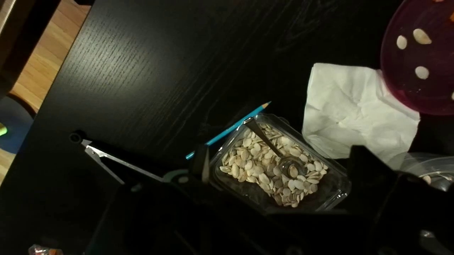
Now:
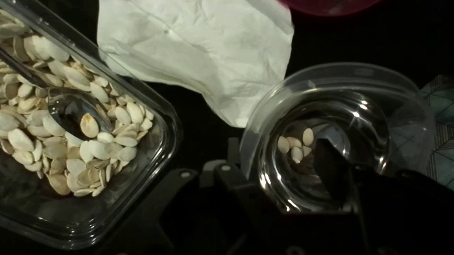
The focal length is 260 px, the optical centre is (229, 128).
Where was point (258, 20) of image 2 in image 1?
[396, 114]
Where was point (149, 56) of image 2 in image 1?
[327, 137]
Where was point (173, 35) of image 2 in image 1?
[341, 124]
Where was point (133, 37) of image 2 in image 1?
[320, 127]
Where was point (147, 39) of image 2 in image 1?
[326, 128]
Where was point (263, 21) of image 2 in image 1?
[399, 115]
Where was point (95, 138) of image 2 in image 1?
[296, 178]
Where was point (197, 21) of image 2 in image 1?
[356, 118]
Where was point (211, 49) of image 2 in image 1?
[364, 131]
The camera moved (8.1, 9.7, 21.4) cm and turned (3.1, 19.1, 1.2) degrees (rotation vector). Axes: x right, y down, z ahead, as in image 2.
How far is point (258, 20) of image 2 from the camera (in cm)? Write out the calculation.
In image 1: (396, 114)
Lens distortion: small
Without the rotation = (396, 114) rotated by (-3.1, -19.1, -1.2) degrees = (292, 127)
Shift in y = 127 - 20 = 107 px
Pixels from centre = 127 - 128 = -1 px
Depth = (focal length × move down - pixels from centre × move ahead) / shift = (260 × 9.7 - (-1) × 21.4) / 107 = (2522 - (-21.4)) / 107 = 2543.4 / 107 = 23.8 cm
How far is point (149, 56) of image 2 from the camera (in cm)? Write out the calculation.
In image 1: (327, 137)
Lens distortion: small
Without the rotation = (327, 137) rotated by (-3.1, -19.1, -1.2) degrees = (236, 149)
Shift in y = 149 - 56 = 93 px
Pixels from centre = 149 - 128 = 21 px
Depth = (focal length × move down - pixels from centre × move ahead) / shift = (260 × 9.7 - 21 × 21.4) / 93 = (2522 - 449.4) / 93 = 2072.6 / 93 = 22.3 cm
